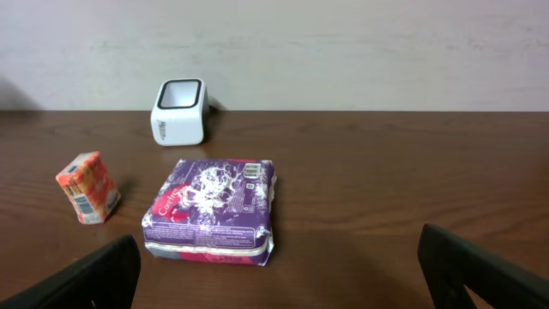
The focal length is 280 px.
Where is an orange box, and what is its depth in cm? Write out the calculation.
Position in the image: (88, 185)
Opposite edges: (74, 160), (107, 218)
Size in the image = √((107 − 74)² + (218 − 160)²) = 67 px
Physical size ≈ 8.0 cm
Depth = focal length × physical size ÷ size in the image = 280 × 8.0 ÷ 67 = 33.4 cm
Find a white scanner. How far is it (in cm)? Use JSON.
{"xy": [180, 108], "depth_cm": 46.5}
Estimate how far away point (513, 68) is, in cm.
52.1
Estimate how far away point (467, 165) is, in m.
0.41
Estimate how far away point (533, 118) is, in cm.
53.2
